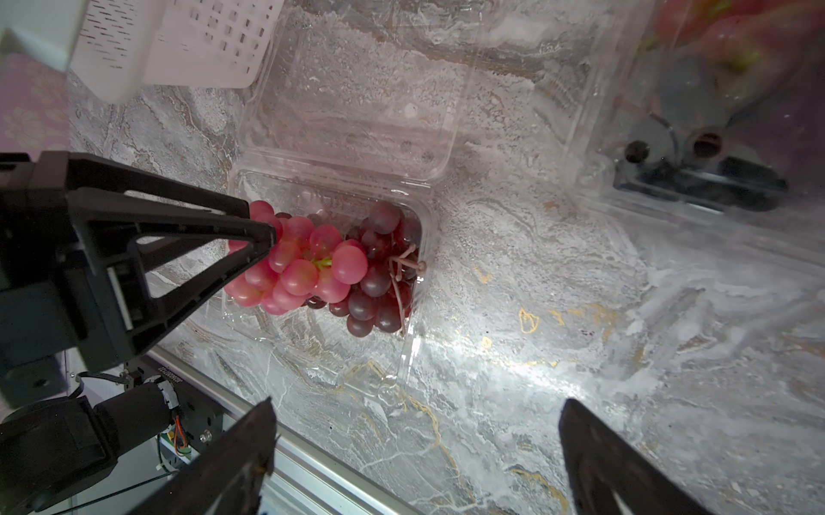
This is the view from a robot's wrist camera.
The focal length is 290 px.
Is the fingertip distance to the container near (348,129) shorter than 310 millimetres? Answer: yes
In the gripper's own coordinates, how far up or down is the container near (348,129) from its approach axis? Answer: 66 millimetres up
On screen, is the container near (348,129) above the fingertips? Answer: yes
